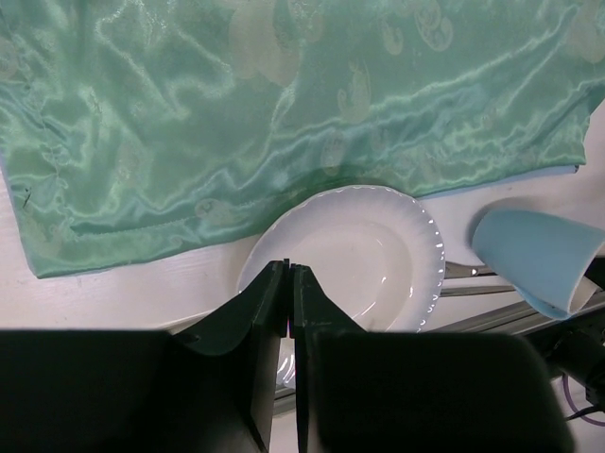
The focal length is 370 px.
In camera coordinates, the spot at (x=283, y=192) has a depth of 30 cm.
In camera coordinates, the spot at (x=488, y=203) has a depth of 40 cm.
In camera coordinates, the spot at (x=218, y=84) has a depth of 26 cm.
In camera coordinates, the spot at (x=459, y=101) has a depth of 33 cm.
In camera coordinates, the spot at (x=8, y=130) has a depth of 23 cm.
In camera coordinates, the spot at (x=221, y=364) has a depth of 6 cm.
